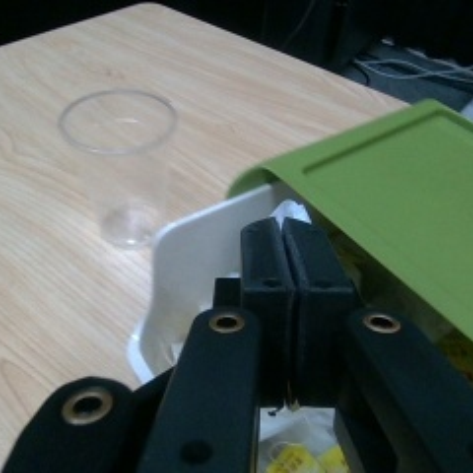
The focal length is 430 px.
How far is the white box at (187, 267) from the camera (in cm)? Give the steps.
Actual size: about 9.0 cm
Edge pixels: (126, 351), (242, 194)
Size in pixels = sqrt((242 - 126)^2 + (351 - 194)^2) = 195 px
Distance from the camera = focal length * actual size / size in pixels = 430 * 9.0 / 195 = 19.8 cm
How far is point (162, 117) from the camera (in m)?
0.282
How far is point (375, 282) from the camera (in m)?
0.229
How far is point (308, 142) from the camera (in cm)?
42.5
